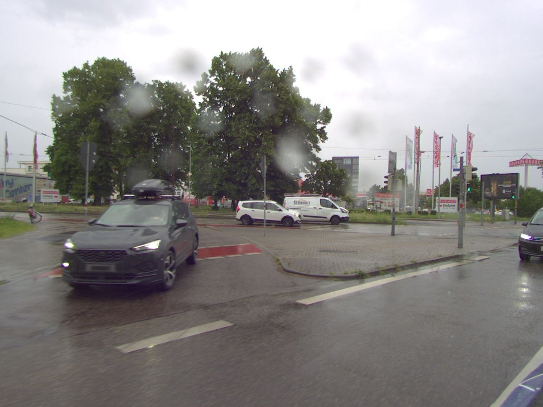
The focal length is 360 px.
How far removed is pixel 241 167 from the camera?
5135 centimetres

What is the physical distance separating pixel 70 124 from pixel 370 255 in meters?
55.4

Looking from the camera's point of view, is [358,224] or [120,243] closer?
[120,243]

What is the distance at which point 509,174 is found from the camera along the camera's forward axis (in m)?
43.6

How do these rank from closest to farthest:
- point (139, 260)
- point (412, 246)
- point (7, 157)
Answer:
point (139, 260), point (412, 246), point (7, 157)

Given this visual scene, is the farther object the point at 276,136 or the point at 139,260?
the point at 276,136

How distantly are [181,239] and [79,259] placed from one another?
2.11 m

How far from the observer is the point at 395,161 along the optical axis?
20194mm

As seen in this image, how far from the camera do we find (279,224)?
81.1 ft

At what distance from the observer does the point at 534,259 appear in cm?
1137

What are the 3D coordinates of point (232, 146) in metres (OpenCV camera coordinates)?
(-5.66, -7.85, 51.86)

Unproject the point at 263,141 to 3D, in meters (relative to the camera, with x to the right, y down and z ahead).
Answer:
(-1.07, -7.77, 47.29)

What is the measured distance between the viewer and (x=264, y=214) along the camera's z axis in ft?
79.5

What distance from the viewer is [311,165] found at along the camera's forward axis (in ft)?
195

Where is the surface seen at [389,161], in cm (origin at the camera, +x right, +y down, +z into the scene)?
(605, -209, 1941)

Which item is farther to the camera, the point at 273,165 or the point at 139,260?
the point at 273,165

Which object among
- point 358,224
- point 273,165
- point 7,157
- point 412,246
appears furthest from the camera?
point 7,157

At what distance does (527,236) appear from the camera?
11.5 meters

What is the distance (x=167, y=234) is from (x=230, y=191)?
138ft

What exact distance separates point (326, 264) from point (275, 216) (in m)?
15.1

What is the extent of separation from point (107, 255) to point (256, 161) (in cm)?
4346

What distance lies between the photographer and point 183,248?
755 cm

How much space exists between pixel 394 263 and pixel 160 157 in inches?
2329
